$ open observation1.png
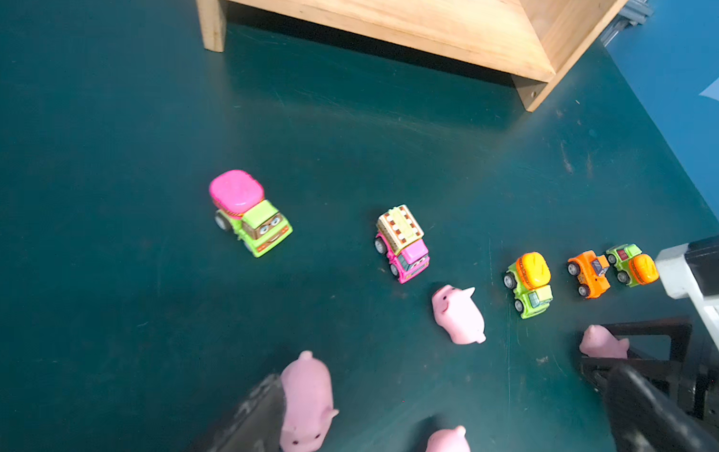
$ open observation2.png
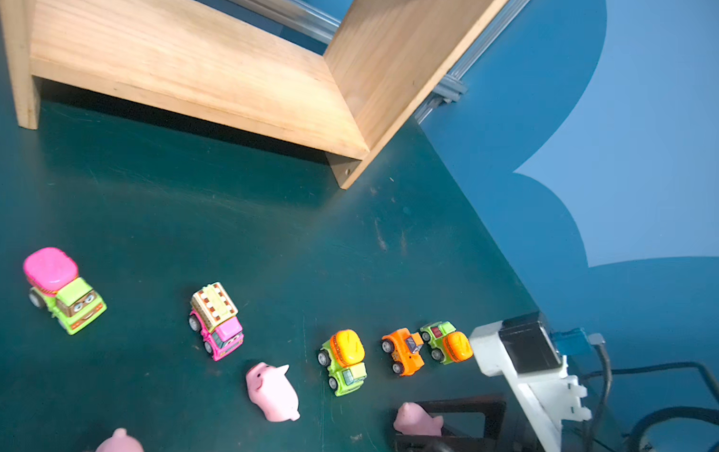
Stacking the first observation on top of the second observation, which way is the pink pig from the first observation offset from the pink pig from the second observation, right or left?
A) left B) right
B
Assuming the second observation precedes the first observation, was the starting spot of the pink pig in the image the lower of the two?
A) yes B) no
A
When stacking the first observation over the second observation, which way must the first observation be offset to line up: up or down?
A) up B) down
B
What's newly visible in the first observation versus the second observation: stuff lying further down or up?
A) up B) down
B
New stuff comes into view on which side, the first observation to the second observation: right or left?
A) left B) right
B
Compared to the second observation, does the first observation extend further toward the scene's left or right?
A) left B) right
A
